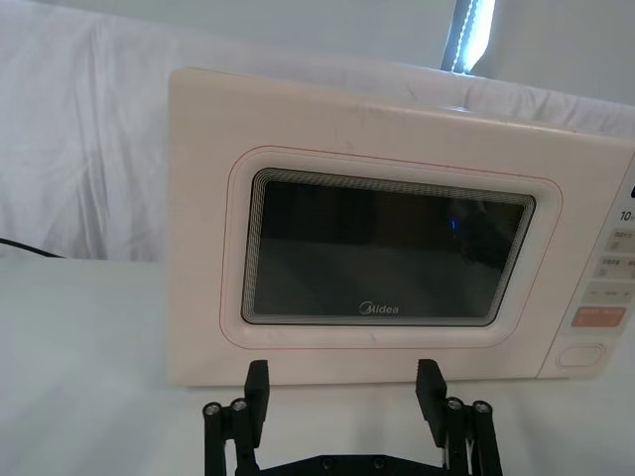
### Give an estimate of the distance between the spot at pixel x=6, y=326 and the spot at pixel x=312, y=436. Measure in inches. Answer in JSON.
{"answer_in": 12.4}

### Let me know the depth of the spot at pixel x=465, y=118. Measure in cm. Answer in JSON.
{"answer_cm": 27.1}

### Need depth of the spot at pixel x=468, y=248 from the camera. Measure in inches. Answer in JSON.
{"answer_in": 12.7}

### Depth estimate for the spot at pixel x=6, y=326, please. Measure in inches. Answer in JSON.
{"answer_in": 14.9}

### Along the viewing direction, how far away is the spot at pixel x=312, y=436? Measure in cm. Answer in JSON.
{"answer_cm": 30.4}

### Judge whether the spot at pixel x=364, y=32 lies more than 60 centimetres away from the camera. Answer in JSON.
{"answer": true}

